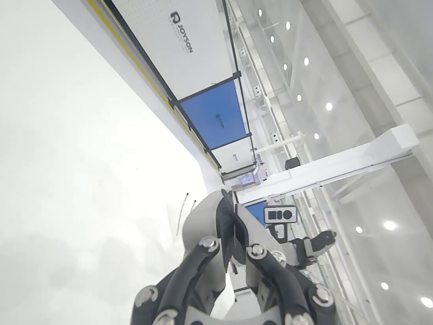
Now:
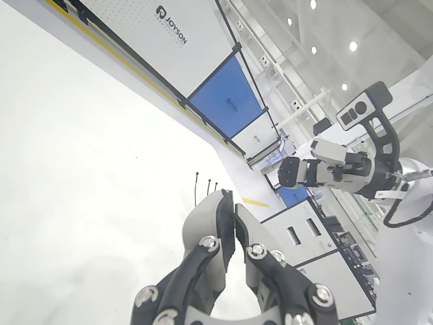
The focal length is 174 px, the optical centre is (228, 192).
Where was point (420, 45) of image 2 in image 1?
[374, 125]
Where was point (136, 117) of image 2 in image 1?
[141, 127]
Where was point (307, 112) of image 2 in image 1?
[283, 147]
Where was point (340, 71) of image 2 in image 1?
[315, 122]
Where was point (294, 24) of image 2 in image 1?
[288, 70]
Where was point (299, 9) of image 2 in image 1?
[295, 60]
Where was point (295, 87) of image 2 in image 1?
[278, 122]
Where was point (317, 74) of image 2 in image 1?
[297, 118]
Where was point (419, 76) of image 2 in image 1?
[368, 148]
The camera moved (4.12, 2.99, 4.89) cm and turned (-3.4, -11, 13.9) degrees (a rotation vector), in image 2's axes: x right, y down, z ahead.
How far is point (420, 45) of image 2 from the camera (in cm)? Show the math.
Same point in image 1: (374, 125)
Lens distortion: small
With the camera's turn undone = (374, 125) rotated by (3.4, 11, -13.9) degrees = (420, 51)
Parallax in y = 51 − 45 = 6 px, too small to triangulate
Depth ≈ 230.7 cm
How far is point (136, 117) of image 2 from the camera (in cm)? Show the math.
Same point in image 1: (141, 127)
Lens distortion: small
With the camera's turn undone = (141, 127) rotated by (3.4, 11, -13.9) degrees = (165, 139)
Parallax in x = 165 − 136 = 29 px
Pixels from centre = 165 − 228 = -63 px
Depth = (focal length × move right − pixels from centre × move ahead) / parallax = (174 × 4.12 − (-63) × 4.89) / 29 = (716.88 − (-308.07)) / 29 = 1024.95 / 29 = 35.3 cm
